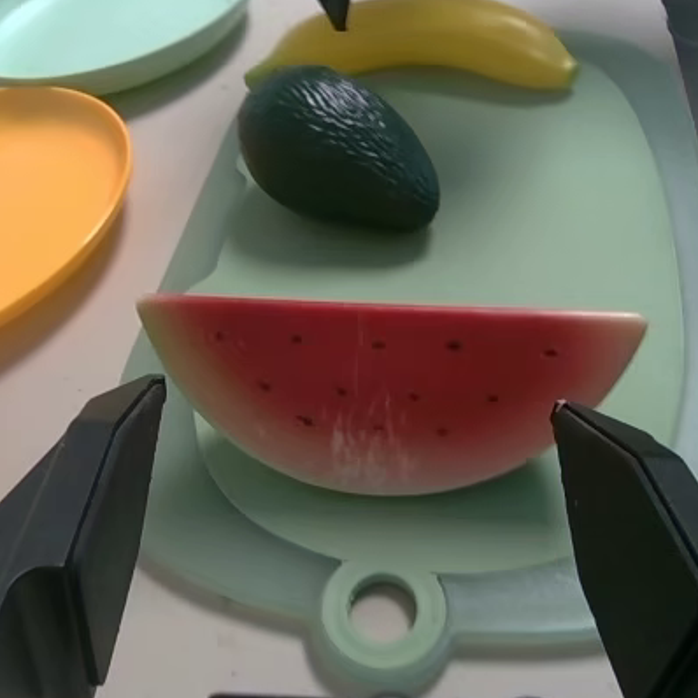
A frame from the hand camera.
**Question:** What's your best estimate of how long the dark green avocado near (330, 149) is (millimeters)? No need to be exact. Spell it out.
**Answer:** Ninety-two millimetres

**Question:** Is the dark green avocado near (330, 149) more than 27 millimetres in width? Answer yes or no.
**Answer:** Yes

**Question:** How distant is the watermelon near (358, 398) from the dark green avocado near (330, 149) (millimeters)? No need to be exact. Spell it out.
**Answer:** One hundred twenty-nine millimetres

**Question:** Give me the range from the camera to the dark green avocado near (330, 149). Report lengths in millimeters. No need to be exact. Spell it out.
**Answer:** Two hundred seventy-four millimetres

